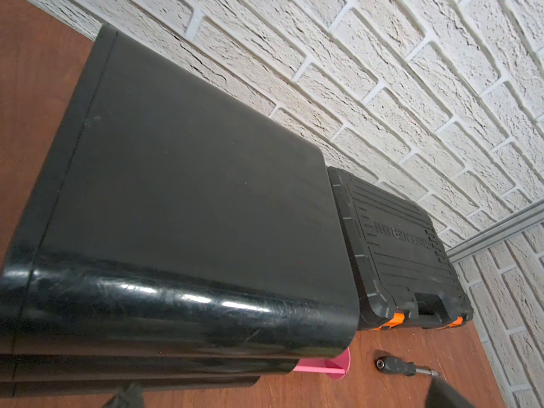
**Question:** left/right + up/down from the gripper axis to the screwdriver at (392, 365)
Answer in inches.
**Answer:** Aligning the claw with the screwdriver at (392, 365) in the end effector's frame takes 6.5 inches right and 11.8 inches down.

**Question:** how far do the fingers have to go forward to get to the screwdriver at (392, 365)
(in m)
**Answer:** In the pointing direction, the distance still to close between the jaws and the screwdriver at (392, 365) is 0.250 meters.

